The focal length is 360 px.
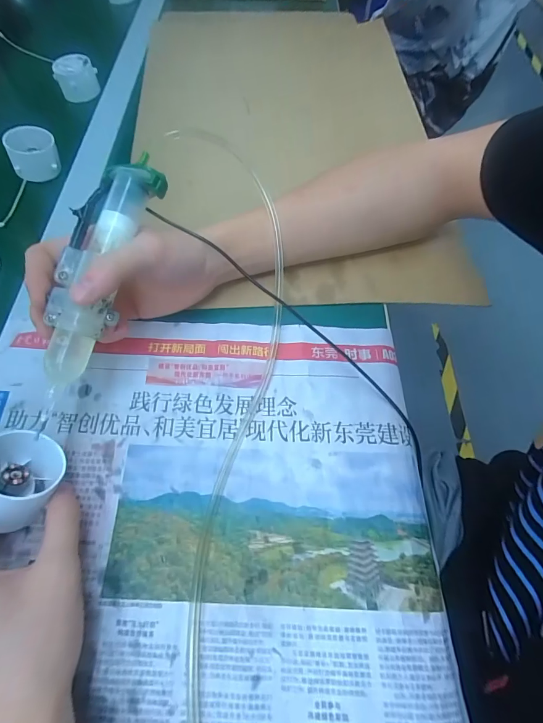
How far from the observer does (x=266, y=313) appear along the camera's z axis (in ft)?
1.066

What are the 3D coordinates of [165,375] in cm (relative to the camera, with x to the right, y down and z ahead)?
(-8.9, 1.0, 29.6)

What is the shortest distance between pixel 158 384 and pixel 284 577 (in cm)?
16.2

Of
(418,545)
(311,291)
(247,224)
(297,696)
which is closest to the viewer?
(297,696)

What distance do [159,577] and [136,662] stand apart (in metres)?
0.042

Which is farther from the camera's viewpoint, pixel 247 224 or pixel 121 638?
pixel 247 224

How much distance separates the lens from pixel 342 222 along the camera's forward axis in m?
0.320

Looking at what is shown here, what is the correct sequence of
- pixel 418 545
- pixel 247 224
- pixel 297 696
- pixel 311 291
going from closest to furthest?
1. pixel 297 696
2. pixel 418 545
3. pixel 247 224
4. pixel 311 291

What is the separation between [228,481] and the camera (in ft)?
0.870

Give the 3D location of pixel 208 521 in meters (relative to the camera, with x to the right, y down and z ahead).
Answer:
(-0.045, 0.107, 0.254)

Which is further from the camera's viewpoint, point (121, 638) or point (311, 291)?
point (311, 291)

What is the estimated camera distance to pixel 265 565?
24.6cm

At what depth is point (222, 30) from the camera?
1.880 ft

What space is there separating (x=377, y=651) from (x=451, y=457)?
10.74 inches

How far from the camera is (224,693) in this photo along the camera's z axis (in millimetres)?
219

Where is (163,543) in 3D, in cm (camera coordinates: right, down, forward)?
(-7.3, 11.9, 24.6)

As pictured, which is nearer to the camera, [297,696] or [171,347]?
[297,696]

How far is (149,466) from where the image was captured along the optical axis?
10.42 inches

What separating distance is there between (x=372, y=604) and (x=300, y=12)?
78.4cm

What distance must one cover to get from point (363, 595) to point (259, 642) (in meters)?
0.069

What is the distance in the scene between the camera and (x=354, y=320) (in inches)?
12.92

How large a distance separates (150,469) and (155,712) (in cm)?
12.9

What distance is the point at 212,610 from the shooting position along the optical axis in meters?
0.234
